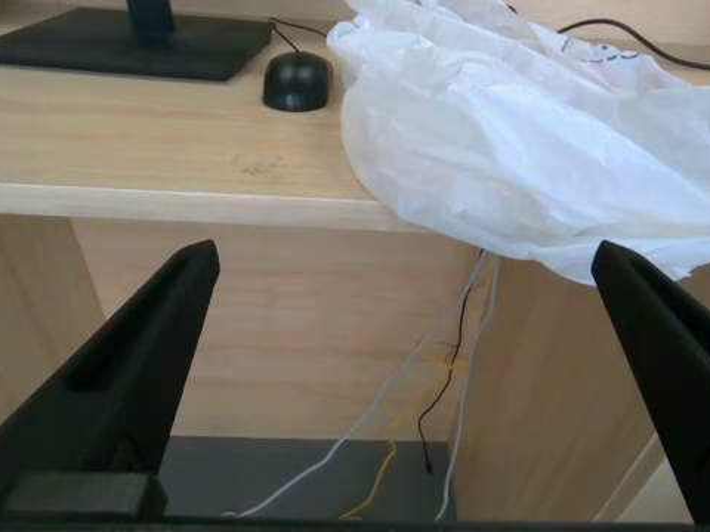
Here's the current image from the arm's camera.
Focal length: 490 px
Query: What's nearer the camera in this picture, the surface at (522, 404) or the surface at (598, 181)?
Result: the surface at (598, 181)
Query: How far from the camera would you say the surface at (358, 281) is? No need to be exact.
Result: approx. 0.86 m
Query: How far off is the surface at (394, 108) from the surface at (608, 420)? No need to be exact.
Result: approx. 0.41 m
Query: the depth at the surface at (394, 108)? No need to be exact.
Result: approx. 0.23 m
